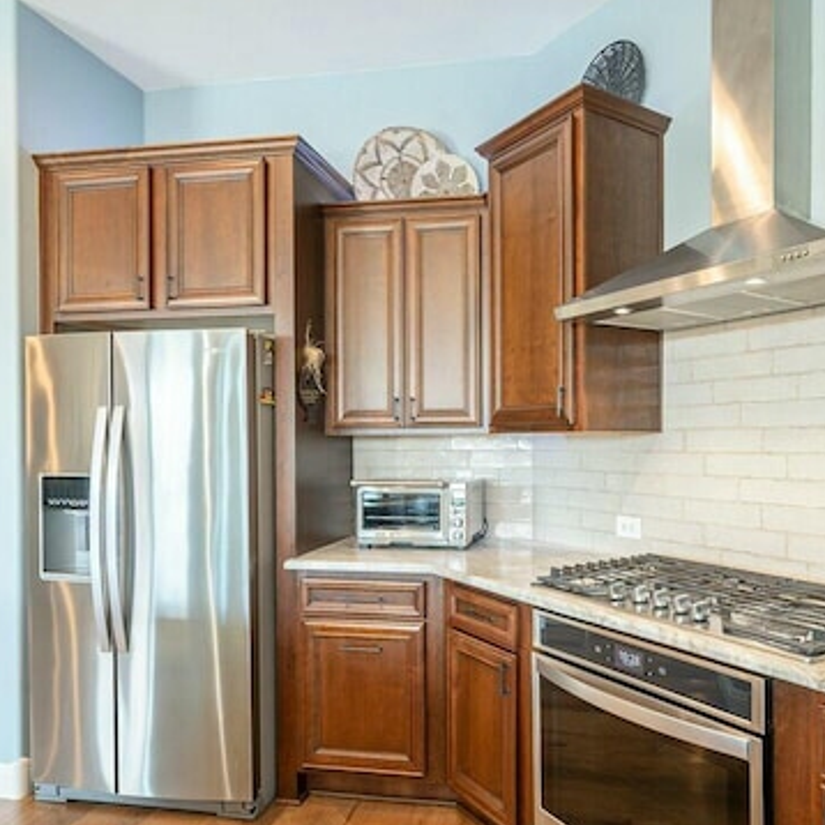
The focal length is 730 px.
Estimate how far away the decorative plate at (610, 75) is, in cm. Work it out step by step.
Edges: (585, 67), (645, 91)
Physical size: about 25.4 cm
Size in pixels = sqrt((645 - 585)^2 + (91 - 67)^2) = 65 px
Depth = focal length * physical size / size in pixels = 730 * 25.4 / 65 = 285.3 cm
